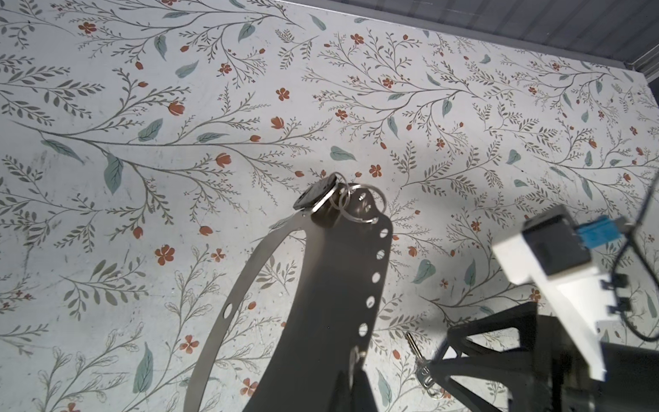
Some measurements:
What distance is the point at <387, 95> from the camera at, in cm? It's 39 centimeters away.
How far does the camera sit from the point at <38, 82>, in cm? Roughly 31 centimeters from the viewpoint.
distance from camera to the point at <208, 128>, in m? 0.33 meters from the camera.
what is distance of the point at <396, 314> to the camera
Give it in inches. It's 11 inches away.
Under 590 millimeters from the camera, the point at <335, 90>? yep
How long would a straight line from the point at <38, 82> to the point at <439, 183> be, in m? Best guess: 0.44 meters.
